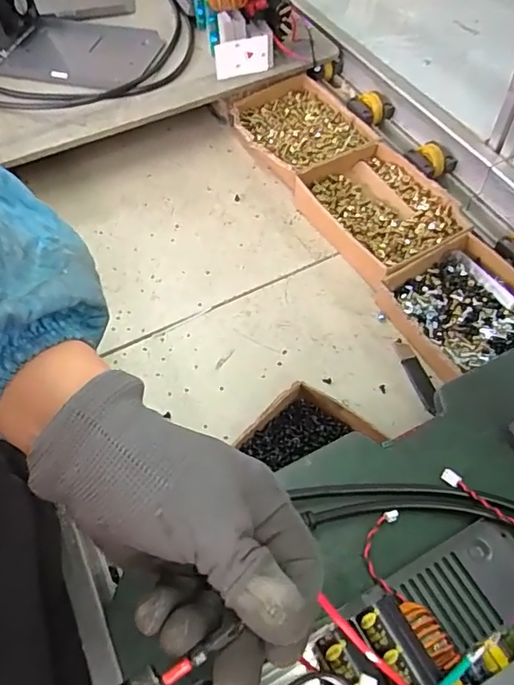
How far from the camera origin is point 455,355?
0.589m

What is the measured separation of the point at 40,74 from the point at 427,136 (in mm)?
608

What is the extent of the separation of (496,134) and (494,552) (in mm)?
519

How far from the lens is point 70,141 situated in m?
0.764

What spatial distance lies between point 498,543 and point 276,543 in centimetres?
26.4

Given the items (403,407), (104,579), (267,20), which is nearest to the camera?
(104,579)

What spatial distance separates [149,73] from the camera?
0.814m

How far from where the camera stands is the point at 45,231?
29.7 centimetres

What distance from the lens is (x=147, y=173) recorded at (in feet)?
2.710

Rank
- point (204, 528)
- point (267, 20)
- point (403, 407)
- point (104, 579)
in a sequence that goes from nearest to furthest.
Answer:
1. point (204, 528)
2. point (104, 579)
3. point (403, 407)
4. point (267, 20)

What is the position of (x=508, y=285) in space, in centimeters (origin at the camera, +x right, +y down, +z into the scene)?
(29.8, -6.7, 62.4)

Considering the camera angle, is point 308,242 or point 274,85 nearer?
point 308,242

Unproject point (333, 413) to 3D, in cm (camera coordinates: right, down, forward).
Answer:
(8.0, 7.4, 55.2)

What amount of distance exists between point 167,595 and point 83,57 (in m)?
0.929

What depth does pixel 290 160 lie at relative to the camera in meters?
0.775

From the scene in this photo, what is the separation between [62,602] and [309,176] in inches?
23.59

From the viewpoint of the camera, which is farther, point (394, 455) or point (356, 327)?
point (356, 327)

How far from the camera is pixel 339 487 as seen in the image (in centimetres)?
44.0

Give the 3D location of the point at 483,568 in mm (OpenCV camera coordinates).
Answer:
(174, 173, 404)

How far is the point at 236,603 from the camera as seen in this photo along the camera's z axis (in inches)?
8.43

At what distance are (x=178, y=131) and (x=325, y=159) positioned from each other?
27.9 cm

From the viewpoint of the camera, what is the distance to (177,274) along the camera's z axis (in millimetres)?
702

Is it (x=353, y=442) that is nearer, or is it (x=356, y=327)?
(x=353, y=442)
